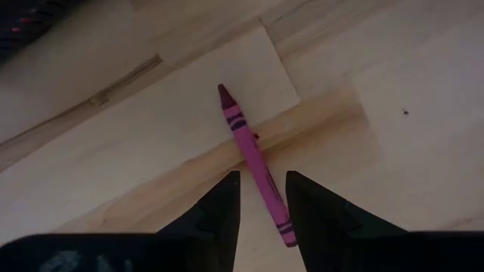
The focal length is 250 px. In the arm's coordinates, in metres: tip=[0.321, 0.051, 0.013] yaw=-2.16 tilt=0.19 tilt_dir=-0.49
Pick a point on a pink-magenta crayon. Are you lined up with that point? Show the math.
Pink-magenta crayon: at (232, 112)
Spot straight below the gripper: (264, 171)
Gap right in the image ~ -0.016 m
Gap up in the image ~ 0.030 m
Image right, in the arm's axes = (cos(yaw), sin(yaw)) = (cos(-2.16), sin(-2.16)) = (-0.556, -0.831)
Image up, in the arm's axes = (-sin(yaw), cos(yaw)) = (0.831, -0.556)
Move = gap right * image right + gap up * image up = -0.016 * (-0.556, -0.831) + 0.030 * (0.831, -0.556) = (0.034, -0.003) m
New position = tip + move = (0.321, 0.051) + (0.034, -0.003) = (0.355, 0.048) m
Distance to move = sqrt(0.034**2 + (-0.003)**2) = 0.034 m
Lined up (within 0.02 m)? 0.034 >= 0.02, so no
